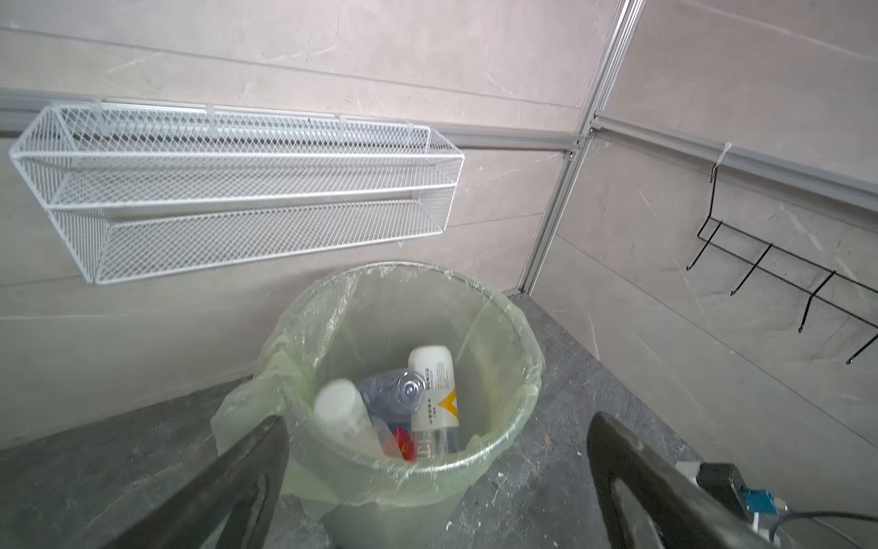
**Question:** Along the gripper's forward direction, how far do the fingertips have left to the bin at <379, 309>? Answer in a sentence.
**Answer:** Projected onto the approach axis, the distance from the fingertips to the bin at <379, 309> comes to 12.0 inches.

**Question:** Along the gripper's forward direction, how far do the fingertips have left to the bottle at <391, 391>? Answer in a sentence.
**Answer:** Projected onto the approach axis, the distance from the fingertips to the bottle at <391, 391> comes to 8.4 inches.

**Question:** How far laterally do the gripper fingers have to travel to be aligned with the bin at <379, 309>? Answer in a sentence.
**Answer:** To line the gripper up with the bin at <379, 309>, it needs to move 3.2 inches to the left.

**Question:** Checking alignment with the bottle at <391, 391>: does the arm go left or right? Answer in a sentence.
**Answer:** To grasp the bottle at <391, 391>, the jaws have to slide left.

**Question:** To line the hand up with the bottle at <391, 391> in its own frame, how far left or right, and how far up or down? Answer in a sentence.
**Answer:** To line the gripper up with the bottle at <391, 391> in its own frame, it should move 2.2 inches to the left and 8.8 inches down.

